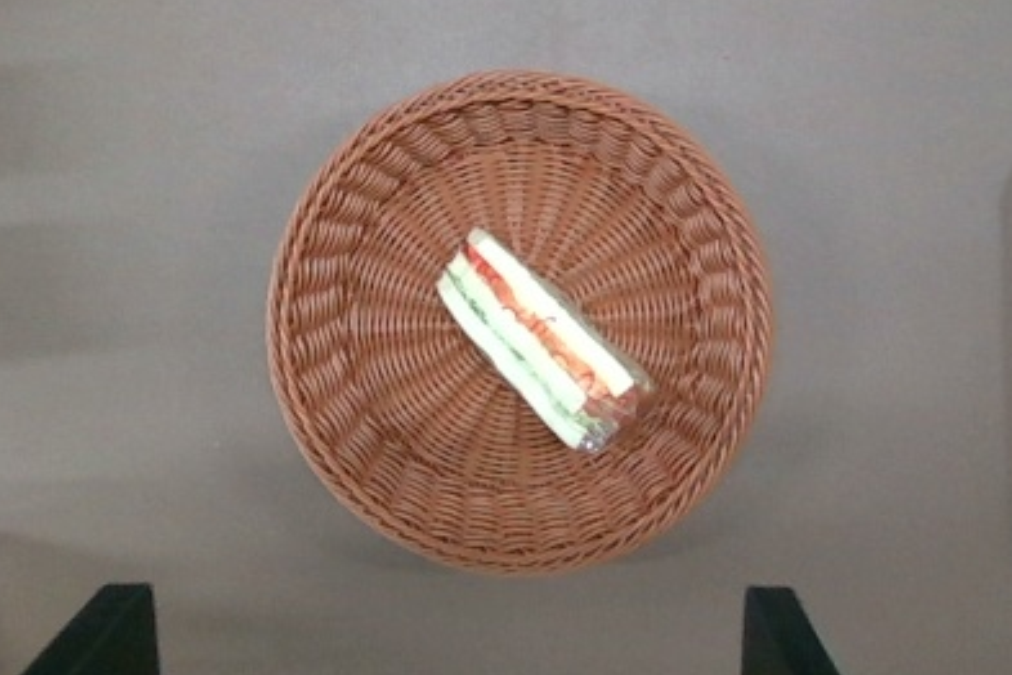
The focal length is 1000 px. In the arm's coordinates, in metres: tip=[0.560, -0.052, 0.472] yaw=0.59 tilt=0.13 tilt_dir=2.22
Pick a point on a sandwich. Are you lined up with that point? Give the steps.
Sandwich: at (539, 341)
Spot straight below the gripper: (512, 350)
Gap right in the picture ≈ 0.014 m
Gap up in the picture ≈ 0.005 m
Picture right, in the arm's axes = (cos(yaw), sin(yaw)) = (cos(0.59), sin(0.59)) = (0.831, 0.556)
Picture up, in the arm's axes = (-sin(yaw), cos(yaw)) = (-0.556, 0.831)
Move = gap right × picture right + gap up × picture up = 0.014 × (0.831, 0.556) + 0.005 × (-0.556, 0.831) = (0.009, 0.012) m
Target = tip + move = (0.560, -0.052) + (0.009, 0.012) = (0.569, -0.040) m
Distance to move = √(0.009² + 0.012²) = 0.015 m
Lined up (within 0.02 m)? 0.015 < 0.02, so yes
